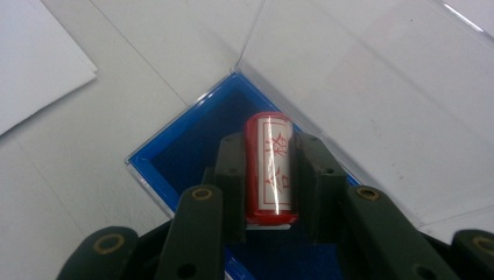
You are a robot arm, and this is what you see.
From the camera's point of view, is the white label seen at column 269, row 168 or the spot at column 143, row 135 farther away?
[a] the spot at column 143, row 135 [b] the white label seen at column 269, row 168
[a]
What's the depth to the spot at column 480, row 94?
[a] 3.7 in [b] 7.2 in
[b]
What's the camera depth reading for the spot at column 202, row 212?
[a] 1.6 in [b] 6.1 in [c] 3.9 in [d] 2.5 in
[d]
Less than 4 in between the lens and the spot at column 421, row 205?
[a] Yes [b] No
[b]
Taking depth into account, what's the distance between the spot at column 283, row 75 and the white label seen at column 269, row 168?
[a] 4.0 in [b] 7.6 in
[a]
